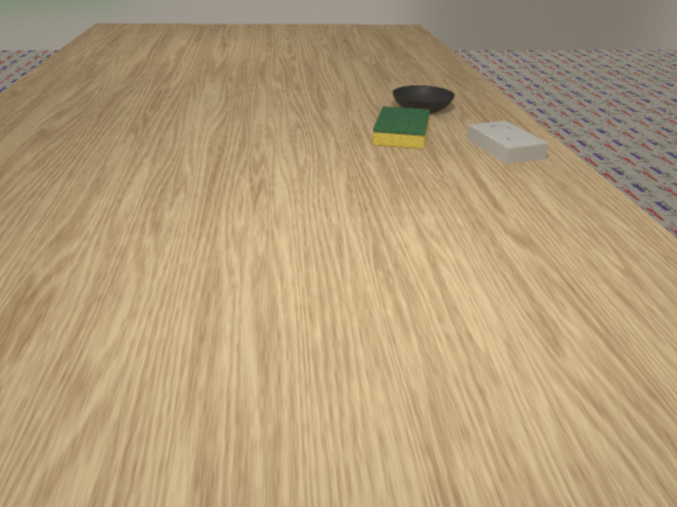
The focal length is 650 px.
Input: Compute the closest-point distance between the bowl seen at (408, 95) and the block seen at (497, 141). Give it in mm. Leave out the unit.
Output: 104
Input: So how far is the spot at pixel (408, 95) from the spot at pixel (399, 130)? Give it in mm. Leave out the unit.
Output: 227
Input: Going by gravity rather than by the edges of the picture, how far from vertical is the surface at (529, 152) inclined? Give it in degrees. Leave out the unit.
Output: 0
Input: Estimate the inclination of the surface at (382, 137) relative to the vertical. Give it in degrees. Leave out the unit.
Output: 1
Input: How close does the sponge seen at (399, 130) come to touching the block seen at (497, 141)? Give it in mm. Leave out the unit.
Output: 60
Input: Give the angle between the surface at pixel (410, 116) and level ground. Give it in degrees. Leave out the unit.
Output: 0
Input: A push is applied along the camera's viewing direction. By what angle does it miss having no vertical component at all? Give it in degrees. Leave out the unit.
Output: 29
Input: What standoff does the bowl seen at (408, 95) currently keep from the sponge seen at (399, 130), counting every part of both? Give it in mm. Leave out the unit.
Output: 28
